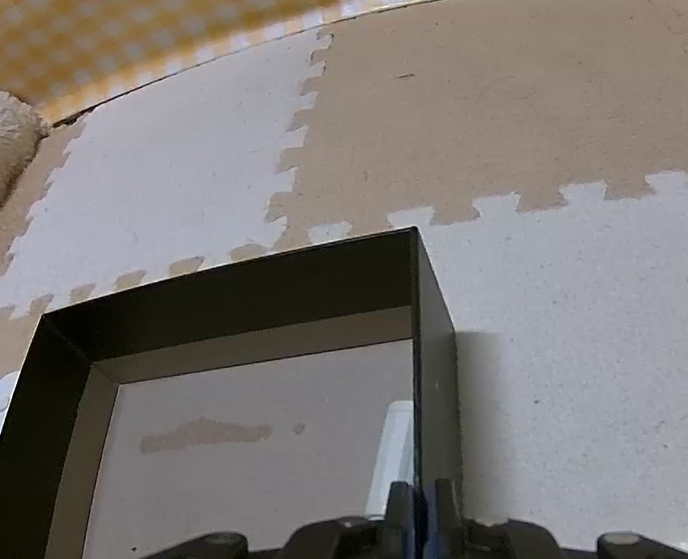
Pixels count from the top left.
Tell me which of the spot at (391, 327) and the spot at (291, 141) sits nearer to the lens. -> the spot at (391, 327)
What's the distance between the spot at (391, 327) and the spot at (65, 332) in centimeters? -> approximately 17.0 cm
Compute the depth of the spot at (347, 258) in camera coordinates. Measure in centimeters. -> approximately 23.8 cm
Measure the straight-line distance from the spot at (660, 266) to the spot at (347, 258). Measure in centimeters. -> approximately 14.6 cm
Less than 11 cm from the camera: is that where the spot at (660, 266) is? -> no
